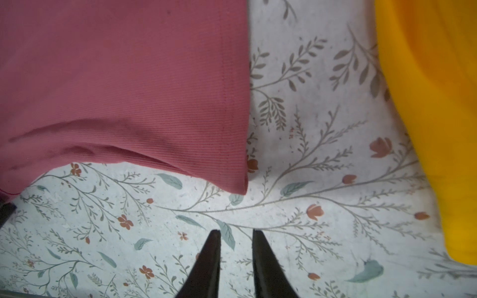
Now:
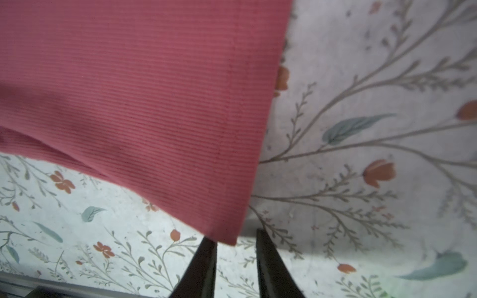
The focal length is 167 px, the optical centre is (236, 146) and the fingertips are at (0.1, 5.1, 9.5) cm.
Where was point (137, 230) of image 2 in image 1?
[173, 254]
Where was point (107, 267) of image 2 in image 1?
[147, 287]
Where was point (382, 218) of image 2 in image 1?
[324, 239]
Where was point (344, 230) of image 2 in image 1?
[305, 248]
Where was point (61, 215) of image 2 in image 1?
[119, 246]
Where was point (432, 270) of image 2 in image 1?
[365, 274]
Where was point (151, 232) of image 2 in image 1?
[182, 255]
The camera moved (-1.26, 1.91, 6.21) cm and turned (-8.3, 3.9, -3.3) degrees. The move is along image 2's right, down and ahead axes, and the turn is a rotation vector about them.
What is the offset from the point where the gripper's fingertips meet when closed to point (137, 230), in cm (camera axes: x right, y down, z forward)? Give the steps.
In image 1: (173, 254)
Lens distortion: small
Corrected for the turn = (173, 254) rotated by (8.3, -3.9, 3.3) degrees = (160, 221)
Disparity in x = 160 - 137 = 23 px
Pixels from centre = 160 - 236 = -76 px
Depth = (focal length · move right - pixels from centre · move ahead) / disparity = (167 · (-1.26) - (-76) · 6.21) / 23 = (-210.42 - (-471.96)) / 23 = 261.54 / 23 = 11.4 cm
Right of the camera ≈ -6.7 cm
Down from the camera ≈ 5.4 cm
From the fingertips = (right, down, depth) - fingertips = (-6.7, 5.4, 11.4) - (0.1, 5.1, 9.5) = (-6.8, 0.3, 1.9) cm
Between the fingers? no
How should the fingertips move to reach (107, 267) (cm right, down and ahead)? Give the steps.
In image 1: (147, 287)
Lens distortion: small
Corrected for the turn = (147, 287) rotated by (8.3, -3.9, 3.3) degrees = (135, 249)
Disparity in x = 135 - 107 = 28 px
Pixels from centre = 135 - 236 = -101 px
Depth = (focal length · move right - pixels from centre · move ahead) / disparity = (167 · (-1.26) - (-101) · 6.21) / 28 = (-210.42 - (-627.21)) / 28 = 416.79 / 28 = 14.9 cm
Right of the camera ≈ -11.5 cm
Down from the camera ≈ 10.1 cm
From the fingertips = (right, down, depth) - fingertips = (-11.5, 10.1, 14.9) - (0.1, 5.1, 9.5) = (-11.6, 5.0, 5.4) cm
Between the fingers? no
